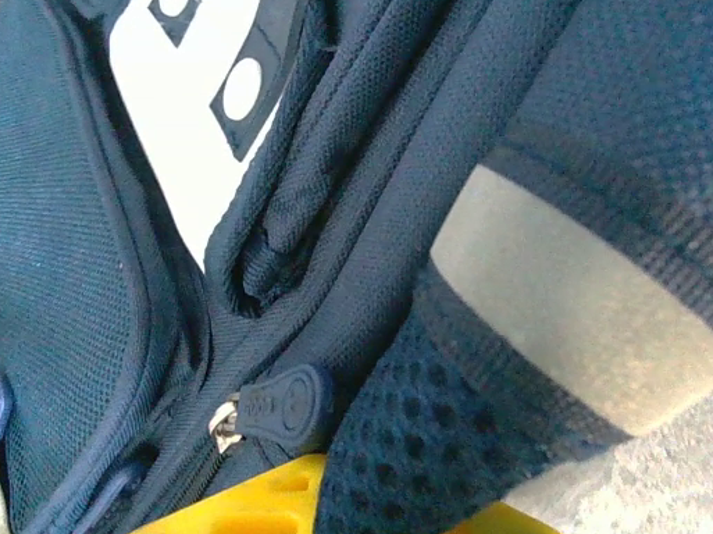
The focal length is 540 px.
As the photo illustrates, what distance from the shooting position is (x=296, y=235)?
107mm

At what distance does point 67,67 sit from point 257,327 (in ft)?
0.432

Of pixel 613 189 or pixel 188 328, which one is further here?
pixel 188 328

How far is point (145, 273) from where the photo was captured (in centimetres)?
14.3

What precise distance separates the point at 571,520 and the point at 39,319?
168 mm

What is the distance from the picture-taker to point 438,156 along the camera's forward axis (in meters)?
0.087

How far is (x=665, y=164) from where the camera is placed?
49mm

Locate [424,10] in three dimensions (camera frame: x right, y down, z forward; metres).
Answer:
(0.011, -0.043, 0.092)

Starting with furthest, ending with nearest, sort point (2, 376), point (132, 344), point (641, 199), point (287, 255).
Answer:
point (2, 376) > point (132, 344) > point (287, 255) > point (641, 199)

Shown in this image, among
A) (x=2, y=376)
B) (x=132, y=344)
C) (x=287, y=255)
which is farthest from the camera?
(x=2, y=376)

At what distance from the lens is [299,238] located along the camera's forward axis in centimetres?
10.8

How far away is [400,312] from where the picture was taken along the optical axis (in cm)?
9.3

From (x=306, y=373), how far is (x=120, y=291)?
2.90 inches

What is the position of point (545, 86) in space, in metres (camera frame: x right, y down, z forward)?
(0.020, -0.019, 0.058)

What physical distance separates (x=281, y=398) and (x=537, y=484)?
89 millimetres

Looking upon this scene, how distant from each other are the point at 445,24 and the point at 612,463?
11.3 cm

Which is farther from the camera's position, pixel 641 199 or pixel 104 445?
pixel 104 445

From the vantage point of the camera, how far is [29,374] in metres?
0.167

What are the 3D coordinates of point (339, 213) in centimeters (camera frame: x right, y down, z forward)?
(-0.3, -1.0, 10.6)

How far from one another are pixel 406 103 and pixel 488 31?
19 millimetres

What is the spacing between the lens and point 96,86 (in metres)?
0.179

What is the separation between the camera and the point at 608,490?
13.9 cm

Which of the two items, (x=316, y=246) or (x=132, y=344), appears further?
(x=132, y=344)
